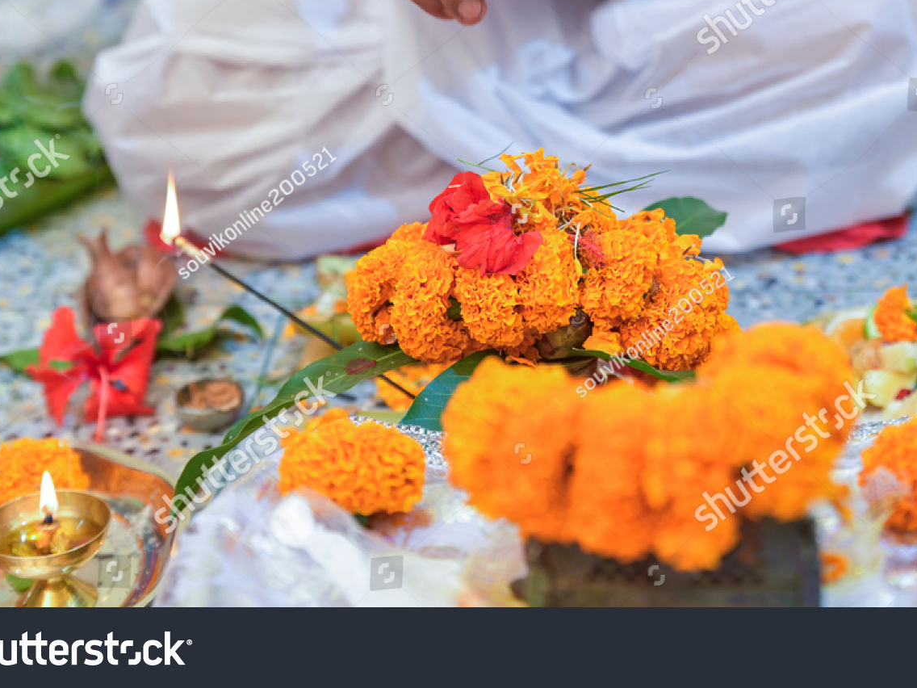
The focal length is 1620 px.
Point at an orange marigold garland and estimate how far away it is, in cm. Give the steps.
Location: (656, 448)
Edge pixels: (453, 470), (848, 423)
Size in the image = √((848 - 453)² + (470 - 423)²) = 398 px
Physical size ≈ 17.6 cm
Distance from the camera = focal length × physical size / size in the image = 1620 × 17.6 / 398 = 71.6 cm
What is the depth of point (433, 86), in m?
1.370
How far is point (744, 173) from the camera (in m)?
1.399
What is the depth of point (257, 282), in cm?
141.8
